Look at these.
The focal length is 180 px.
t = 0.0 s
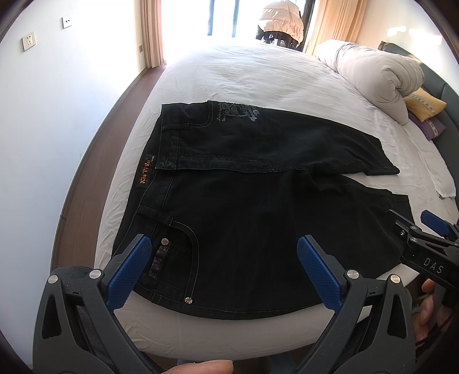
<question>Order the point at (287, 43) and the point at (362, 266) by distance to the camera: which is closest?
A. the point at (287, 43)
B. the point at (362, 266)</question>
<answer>B</answer>
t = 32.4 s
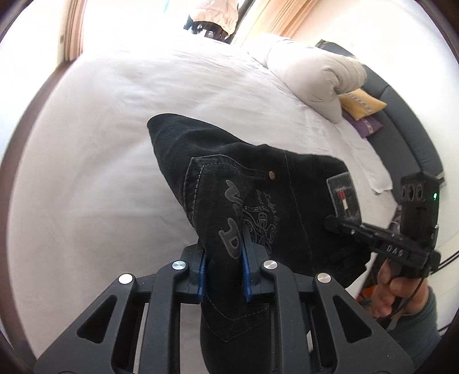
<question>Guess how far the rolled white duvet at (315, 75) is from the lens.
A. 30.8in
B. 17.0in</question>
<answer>A</answer>
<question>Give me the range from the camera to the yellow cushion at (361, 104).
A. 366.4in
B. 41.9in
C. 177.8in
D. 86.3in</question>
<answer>B</answer>
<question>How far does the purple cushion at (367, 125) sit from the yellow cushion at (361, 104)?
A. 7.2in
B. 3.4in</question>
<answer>A</answer>
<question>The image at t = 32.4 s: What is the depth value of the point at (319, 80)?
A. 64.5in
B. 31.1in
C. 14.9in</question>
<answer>B</answer>
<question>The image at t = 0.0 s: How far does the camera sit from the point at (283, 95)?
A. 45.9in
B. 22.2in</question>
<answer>B</answer>
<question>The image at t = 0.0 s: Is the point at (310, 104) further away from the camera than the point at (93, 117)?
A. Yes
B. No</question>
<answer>B</answer>
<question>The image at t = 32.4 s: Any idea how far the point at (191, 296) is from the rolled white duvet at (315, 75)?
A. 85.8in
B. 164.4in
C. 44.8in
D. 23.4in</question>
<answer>C</answer>
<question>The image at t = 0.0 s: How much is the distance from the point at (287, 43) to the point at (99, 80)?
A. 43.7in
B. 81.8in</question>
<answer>B</answer>
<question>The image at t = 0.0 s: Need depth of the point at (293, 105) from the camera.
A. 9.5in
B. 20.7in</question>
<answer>B</answer>
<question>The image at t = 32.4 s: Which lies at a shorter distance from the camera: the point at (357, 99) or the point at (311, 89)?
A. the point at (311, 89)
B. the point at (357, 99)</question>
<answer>A</answer>
